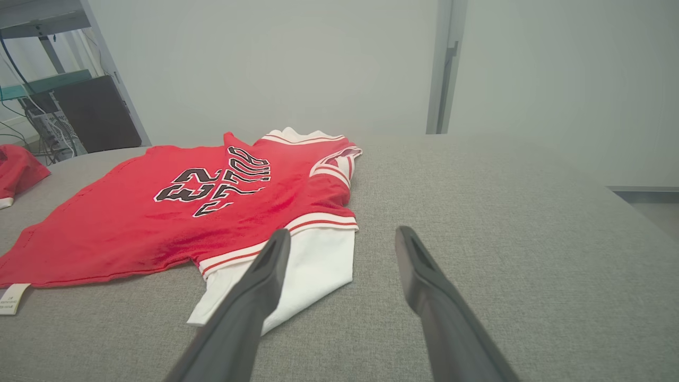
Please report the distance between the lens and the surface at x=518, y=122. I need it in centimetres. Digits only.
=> 76.3
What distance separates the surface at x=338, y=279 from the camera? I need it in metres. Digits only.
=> 0.220
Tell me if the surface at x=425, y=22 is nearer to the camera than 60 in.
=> yes
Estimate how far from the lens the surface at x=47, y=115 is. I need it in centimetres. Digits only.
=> 123.9
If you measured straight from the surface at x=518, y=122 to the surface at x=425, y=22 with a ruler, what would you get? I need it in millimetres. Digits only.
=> 396
